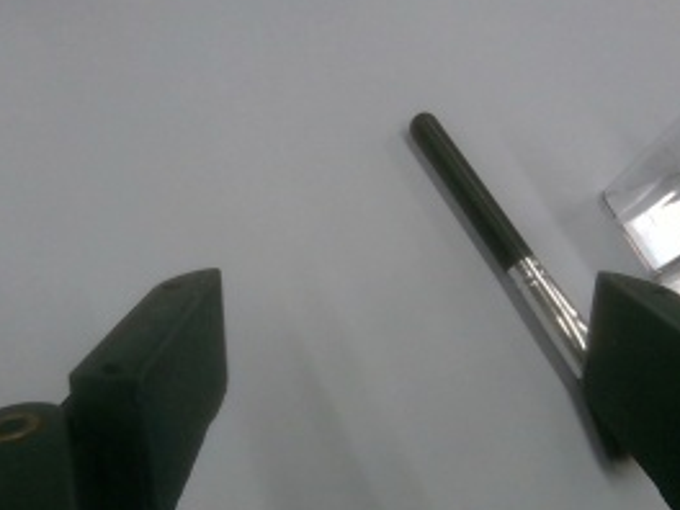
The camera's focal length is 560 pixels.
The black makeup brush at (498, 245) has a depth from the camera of 20cm.
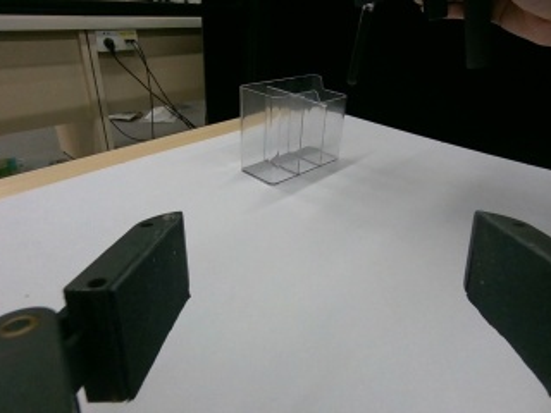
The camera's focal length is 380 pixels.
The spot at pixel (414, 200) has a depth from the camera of 42cm.
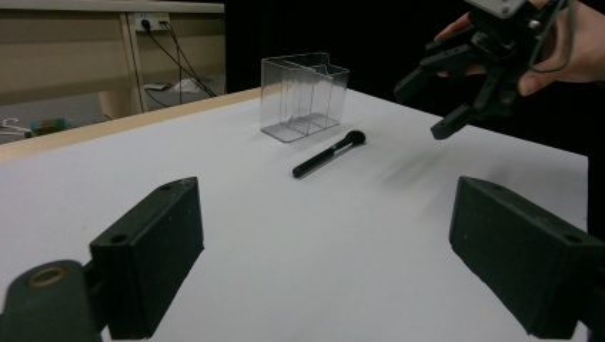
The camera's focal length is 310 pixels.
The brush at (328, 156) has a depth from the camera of 40cm.
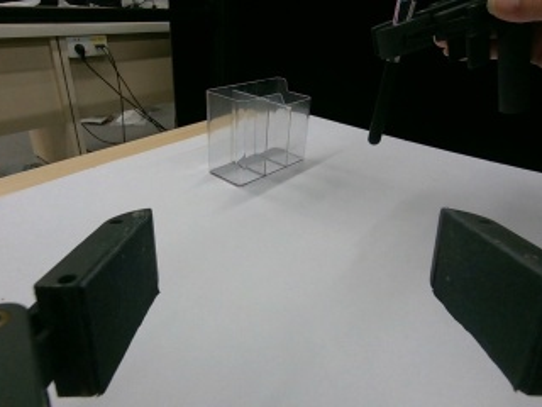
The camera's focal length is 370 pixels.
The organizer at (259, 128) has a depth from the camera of 43cm.
